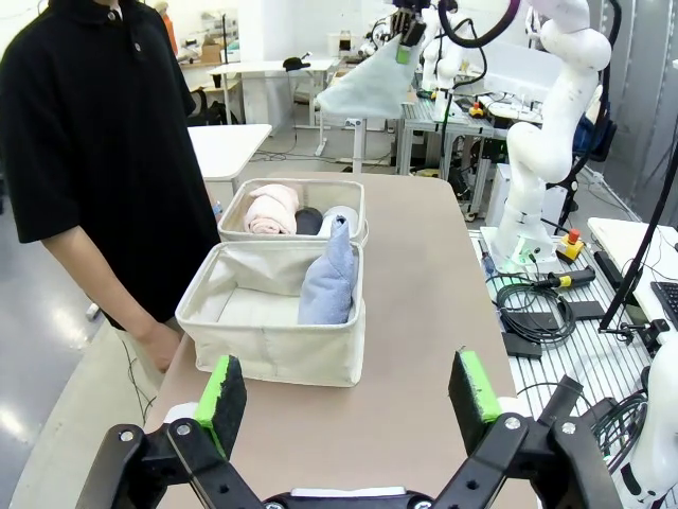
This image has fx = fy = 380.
The 3D distance between pixel <374, 398> and pixel <301, 210> comes to 490 millimetres.
The vector from pixel <470, 205> to pixel <610, 268> has a length of 1749 millimetres.
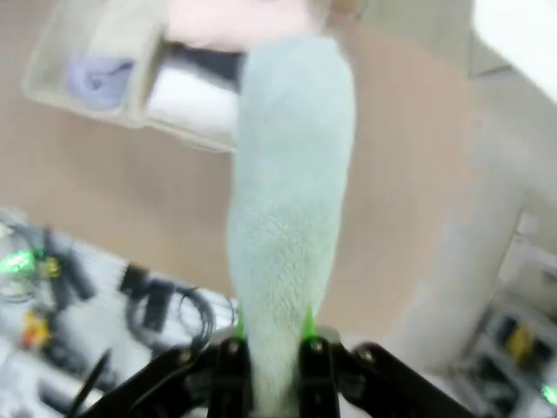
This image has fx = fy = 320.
The 3D distance between pixel <366, 160> and the grey-green cone-folded towel near <287, 200> comes to 468 millimetres.
The vector from pixel <493, 397> to pixel <376, 194> has a length of 2127 millimetres.
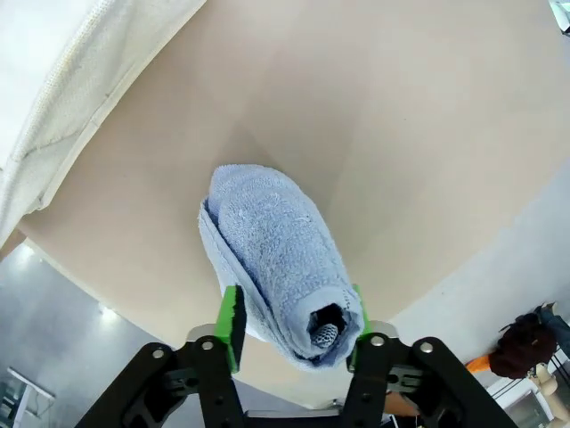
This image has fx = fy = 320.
The 3D distance between pixel <511, 371> and the towel near <272, 258> comes to 3062 millimetres.
The vector from pixel <237, 415> to pixel <118, 192> has a length of 243 millimetres.
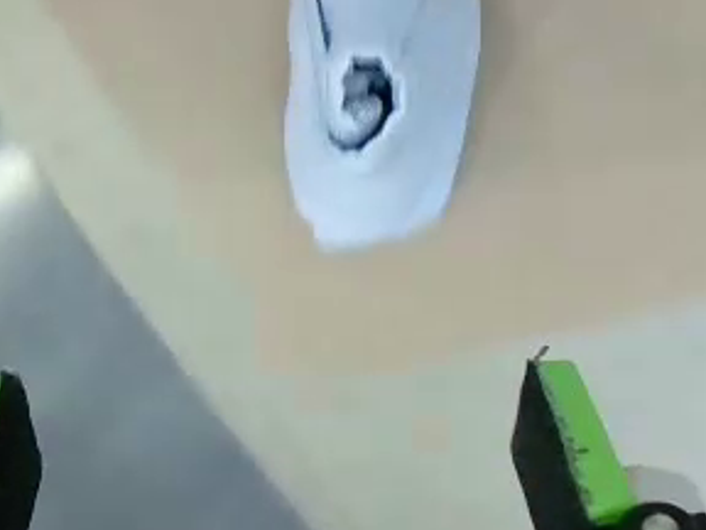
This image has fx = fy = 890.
The 3D distance between pixel <437, 455> and pixel <479, 303> comes to 1543 millimetres.
The vector from pixel <616, 487> to pixel <261, 15> has a length of 392 millimetres.
